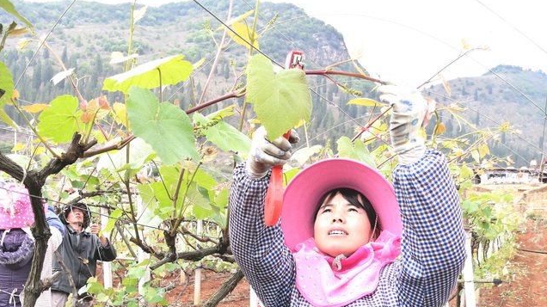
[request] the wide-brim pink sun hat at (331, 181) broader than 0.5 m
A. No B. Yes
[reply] A
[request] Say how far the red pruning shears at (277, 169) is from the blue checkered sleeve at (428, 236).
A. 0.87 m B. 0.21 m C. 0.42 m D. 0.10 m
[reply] C
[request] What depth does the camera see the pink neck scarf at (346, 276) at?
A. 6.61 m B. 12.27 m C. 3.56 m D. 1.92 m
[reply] D
